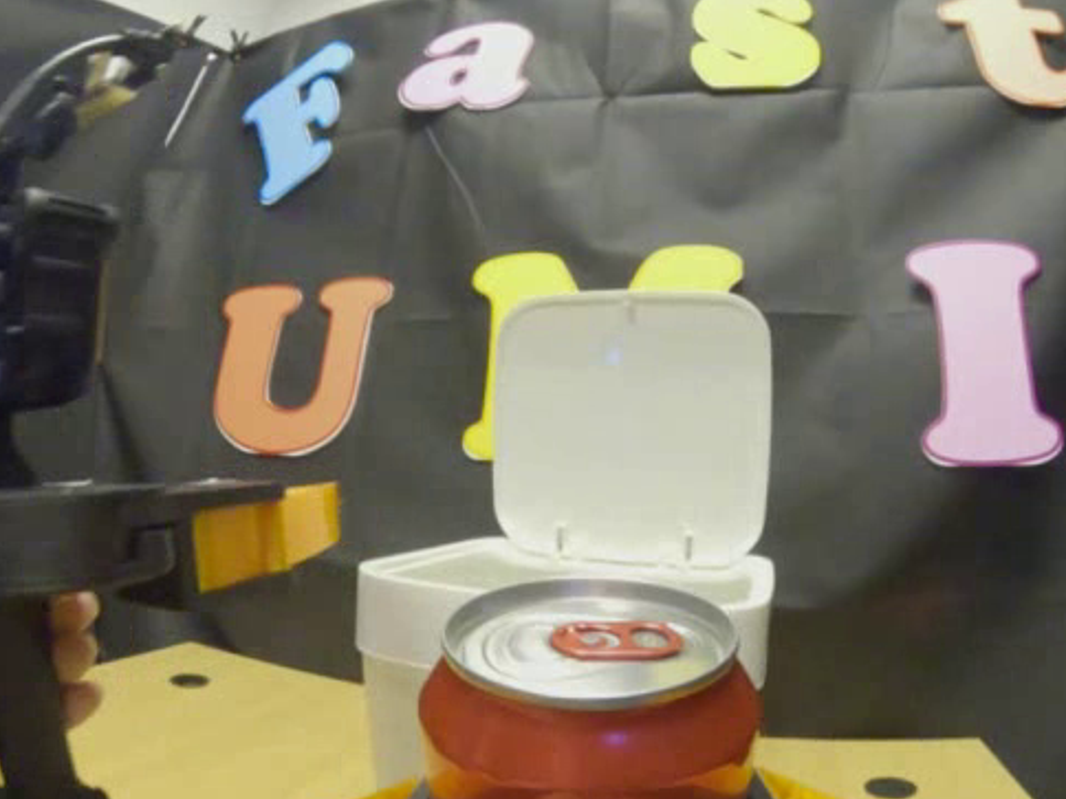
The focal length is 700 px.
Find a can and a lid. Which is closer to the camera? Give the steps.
Can: pixel (593, 709), depth ≈ 9.9 cm
Lid: pixel (633, 395), depth ≈ 46.8 cm
Comparison: 9.9 < 46.8
Answer: can
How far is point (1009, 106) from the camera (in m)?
0.692
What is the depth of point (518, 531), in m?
0.508
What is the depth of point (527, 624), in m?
0.124
